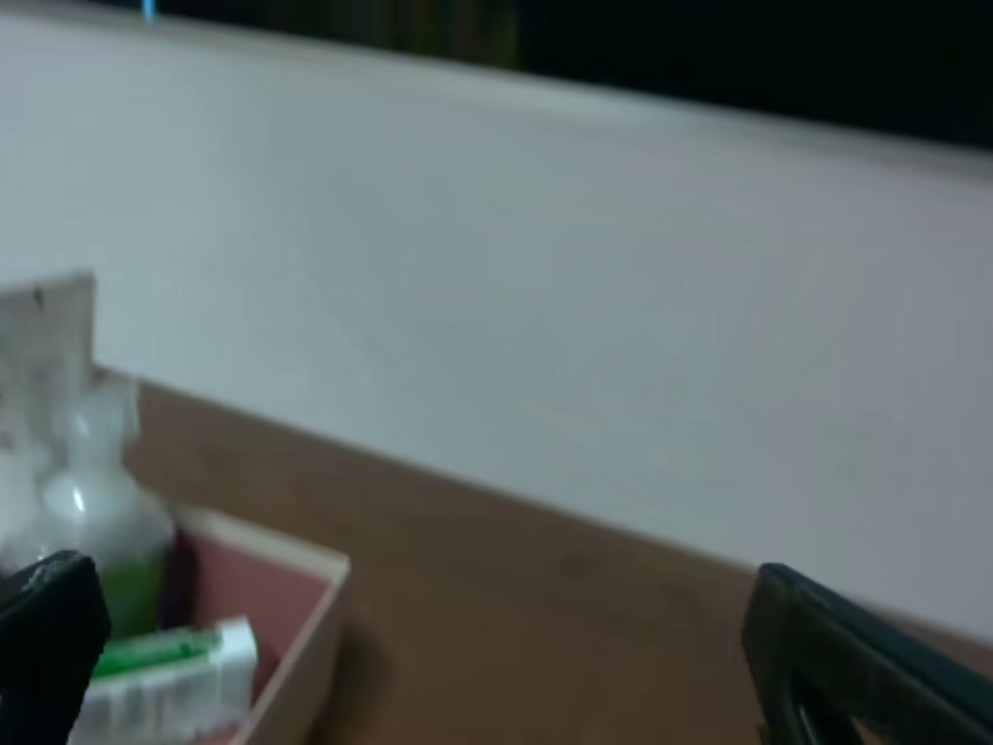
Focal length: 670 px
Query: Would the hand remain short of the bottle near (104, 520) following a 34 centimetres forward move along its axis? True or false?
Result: False.
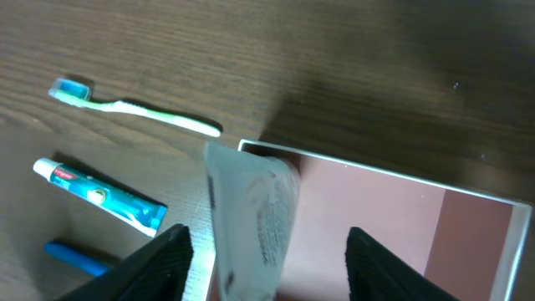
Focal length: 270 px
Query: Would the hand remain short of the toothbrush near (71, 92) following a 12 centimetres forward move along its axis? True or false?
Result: True.
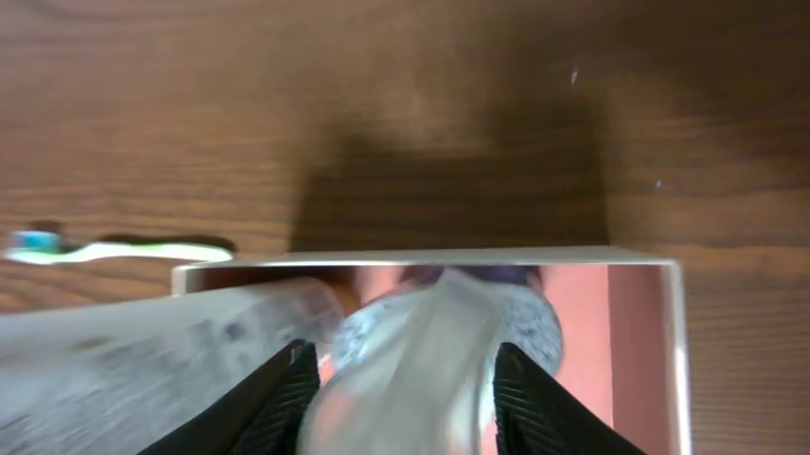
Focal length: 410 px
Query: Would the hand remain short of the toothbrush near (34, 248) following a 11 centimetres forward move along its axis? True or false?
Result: True.
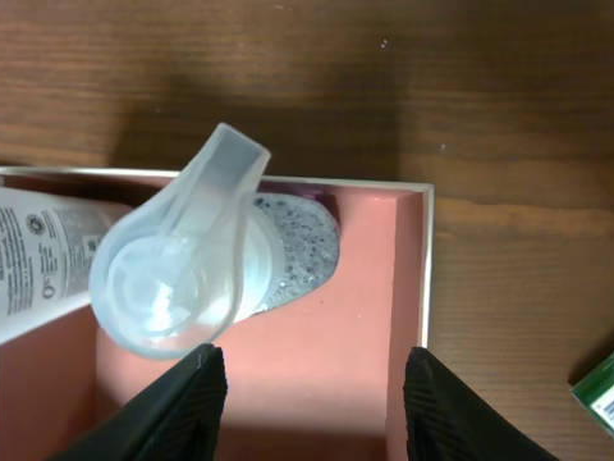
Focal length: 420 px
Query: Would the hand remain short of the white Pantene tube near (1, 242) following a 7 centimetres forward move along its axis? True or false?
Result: False.
